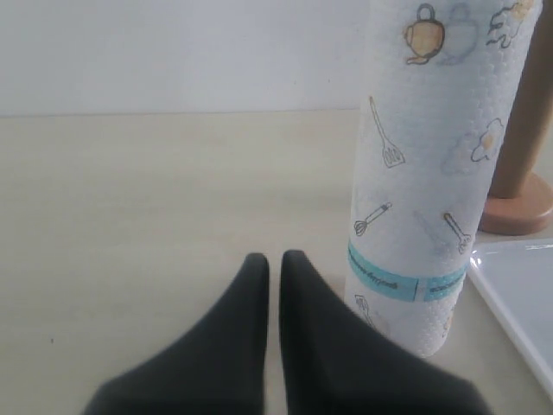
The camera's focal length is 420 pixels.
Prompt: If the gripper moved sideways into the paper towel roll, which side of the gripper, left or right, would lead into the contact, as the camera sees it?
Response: right

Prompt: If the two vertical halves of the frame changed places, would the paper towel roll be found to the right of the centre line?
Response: no

